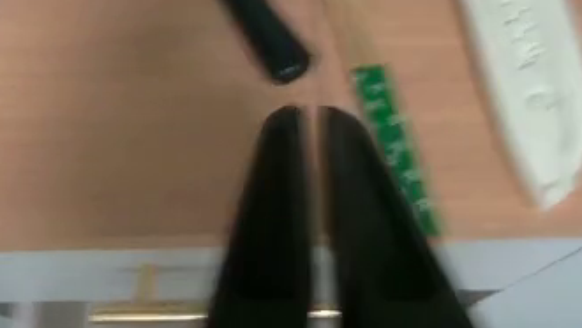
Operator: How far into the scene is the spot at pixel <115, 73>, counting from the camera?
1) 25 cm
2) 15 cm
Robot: 1)
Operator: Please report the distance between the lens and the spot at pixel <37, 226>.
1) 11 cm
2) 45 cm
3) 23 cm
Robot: 3)
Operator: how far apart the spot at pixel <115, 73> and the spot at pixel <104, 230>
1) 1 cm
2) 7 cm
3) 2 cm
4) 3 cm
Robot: 2)
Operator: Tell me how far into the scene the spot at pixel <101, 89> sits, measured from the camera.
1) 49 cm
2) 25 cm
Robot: 2)
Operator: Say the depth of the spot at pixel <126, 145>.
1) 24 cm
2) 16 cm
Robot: 1)
